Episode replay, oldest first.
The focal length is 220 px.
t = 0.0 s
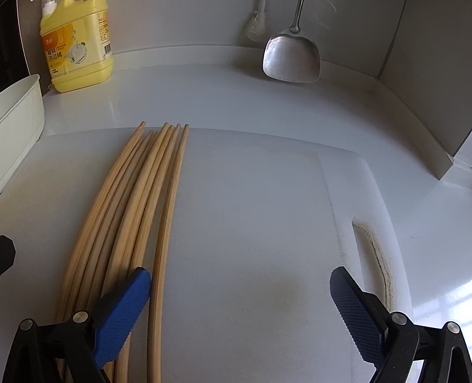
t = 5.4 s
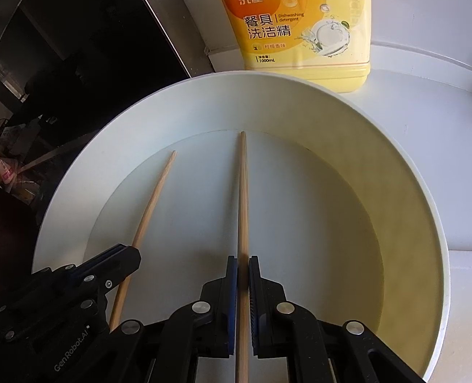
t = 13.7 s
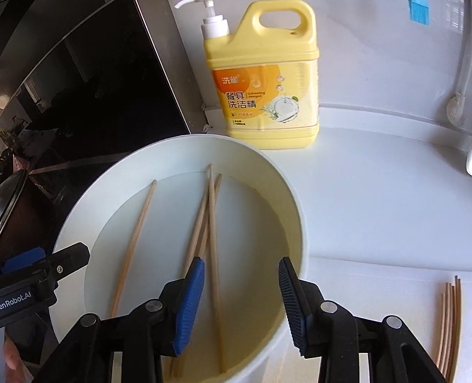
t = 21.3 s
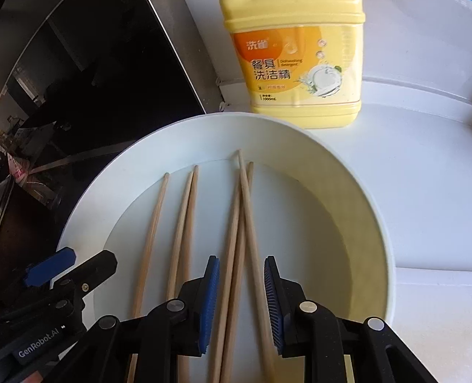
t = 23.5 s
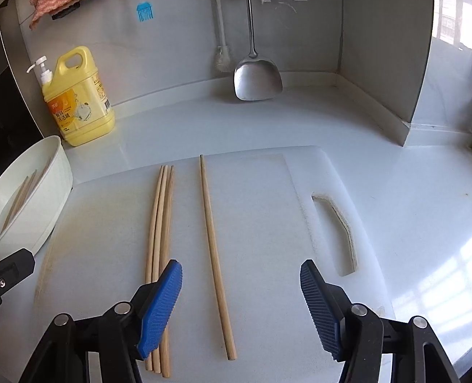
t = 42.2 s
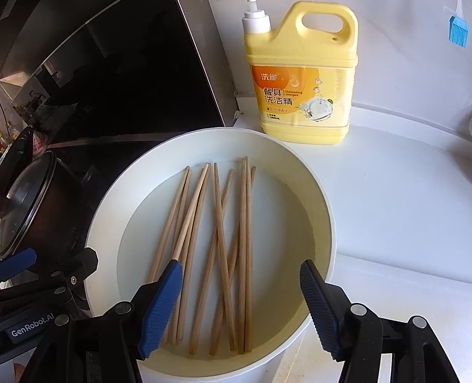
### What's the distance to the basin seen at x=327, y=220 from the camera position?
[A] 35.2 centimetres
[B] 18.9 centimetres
[B] 18.9 centimetres

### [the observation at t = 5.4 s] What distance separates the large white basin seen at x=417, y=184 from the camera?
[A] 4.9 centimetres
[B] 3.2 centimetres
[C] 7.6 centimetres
[C] 7.6 centimetres

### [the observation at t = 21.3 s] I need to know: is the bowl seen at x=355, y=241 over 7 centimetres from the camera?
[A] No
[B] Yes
[B] Yes

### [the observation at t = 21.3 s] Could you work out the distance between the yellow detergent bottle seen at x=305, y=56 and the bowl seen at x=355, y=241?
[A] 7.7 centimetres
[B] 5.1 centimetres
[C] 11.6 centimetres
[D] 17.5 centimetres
[D] 17.5 centimetres

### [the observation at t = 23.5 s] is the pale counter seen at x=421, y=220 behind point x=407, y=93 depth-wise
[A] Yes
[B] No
[B] No

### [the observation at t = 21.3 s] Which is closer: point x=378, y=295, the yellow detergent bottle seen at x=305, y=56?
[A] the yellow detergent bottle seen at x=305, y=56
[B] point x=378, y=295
[B] point x=378, y=295

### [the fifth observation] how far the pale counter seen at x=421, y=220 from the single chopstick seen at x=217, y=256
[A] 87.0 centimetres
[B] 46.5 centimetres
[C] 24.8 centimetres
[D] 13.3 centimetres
[C] 24.8 centimetres

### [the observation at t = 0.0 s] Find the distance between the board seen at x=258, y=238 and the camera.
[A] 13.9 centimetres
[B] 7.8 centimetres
[A] 13.9 centimetres

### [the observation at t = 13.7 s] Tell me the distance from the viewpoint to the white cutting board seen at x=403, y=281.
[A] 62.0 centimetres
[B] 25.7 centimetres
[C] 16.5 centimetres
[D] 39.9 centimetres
[C] 16.5 centimetres

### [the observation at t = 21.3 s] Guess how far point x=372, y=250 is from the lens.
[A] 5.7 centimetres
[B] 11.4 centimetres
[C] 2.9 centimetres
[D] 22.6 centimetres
[B] 11.4 centimetres

